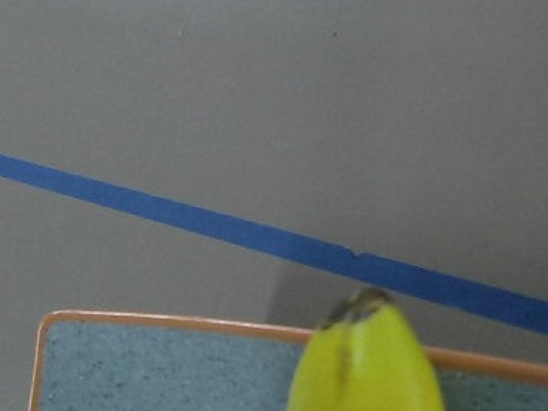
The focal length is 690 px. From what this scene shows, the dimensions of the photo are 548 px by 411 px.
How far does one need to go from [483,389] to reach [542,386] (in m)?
0.01

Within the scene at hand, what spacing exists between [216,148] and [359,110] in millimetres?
61

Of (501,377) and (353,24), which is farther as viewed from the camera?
(353,24)

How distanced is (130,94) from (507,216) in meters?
0.17

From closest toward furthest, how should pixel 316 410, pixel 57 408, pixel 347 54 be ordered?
1. pixel 316 410
2. pixel 57 408
3. pixel 347 54

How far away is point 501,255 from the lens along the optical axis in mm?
232

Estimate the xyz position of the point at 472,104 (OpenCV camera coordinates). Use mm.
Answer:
(69, -35, 243)

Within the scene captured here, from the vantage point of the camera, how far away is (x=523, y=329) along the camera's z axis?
8.87 inches

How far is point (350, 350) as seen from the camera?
0.15 meters

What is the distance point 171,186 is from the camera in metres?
0.29

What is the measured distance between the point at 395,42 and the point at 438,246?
78mm

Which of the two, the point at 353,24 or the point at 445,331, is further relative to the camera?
the point at 353,24

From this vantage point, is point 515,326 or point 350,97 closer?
point 515,326

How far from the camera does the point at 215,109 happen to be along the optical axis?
285 millimetres

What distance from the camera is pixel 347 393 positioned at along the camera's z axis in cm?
15.1

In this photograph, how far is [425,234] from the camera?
0.24 m

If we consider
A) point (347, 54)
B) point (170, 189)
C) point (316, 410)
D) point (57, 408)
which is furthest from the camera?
point (170, 189)

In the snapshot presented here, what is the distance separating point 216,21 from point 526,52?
0.410 ft

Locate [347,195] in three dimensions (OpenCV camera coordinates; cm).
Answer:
(2.7, -0.4, 25.6)

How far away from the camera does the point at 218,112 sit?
0.931 feet

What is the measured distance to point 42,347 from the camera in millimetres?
220

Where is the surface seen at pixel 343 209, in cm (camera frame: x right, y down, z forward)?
(2.5, 0.1, 25.5)

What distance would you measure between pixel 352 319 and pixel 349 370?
12 mm
